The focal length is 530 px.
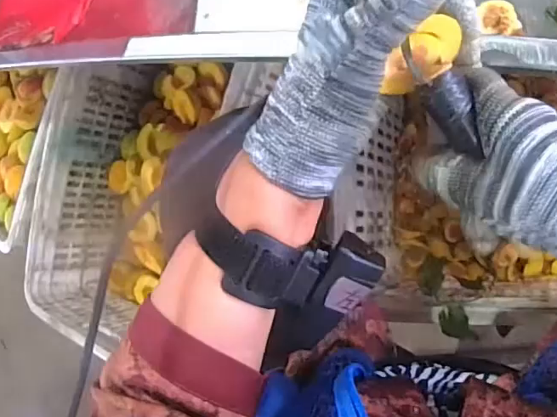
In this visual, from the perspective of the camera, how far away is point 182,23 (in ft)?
1.60

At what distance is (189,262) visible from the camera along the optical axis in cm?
26.5

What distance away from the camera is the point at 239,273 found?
0.26m

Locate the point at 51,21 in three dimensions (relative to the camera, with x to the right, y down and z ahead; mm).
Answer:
(-283, -210, 555)

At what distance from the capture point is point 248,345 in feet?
0.90

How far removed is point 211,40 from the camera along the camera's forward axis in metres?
0.43

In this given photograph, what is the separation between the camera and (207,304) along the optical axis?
0.851 feet

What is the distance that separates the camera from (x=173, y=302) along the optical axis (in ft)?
0.87

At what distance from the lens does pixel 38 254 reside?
31.20 inches

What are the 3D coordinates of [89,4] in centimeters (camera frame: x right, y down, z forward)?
(-23.9, -23.2, 56.5)

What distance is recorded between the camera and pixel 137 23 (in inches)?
20.38

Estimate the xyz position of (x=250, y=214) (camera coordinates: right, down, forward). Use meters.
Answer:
(-0.013, 0.003, 0.251)
